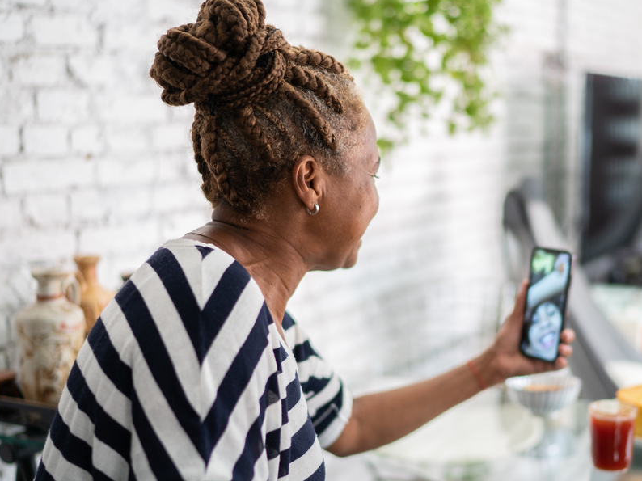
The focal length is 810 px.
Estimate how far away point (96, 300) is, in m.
1.48
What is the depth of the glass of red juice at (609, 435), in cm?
125.6
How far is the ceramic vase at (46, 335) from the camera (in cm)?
138.6
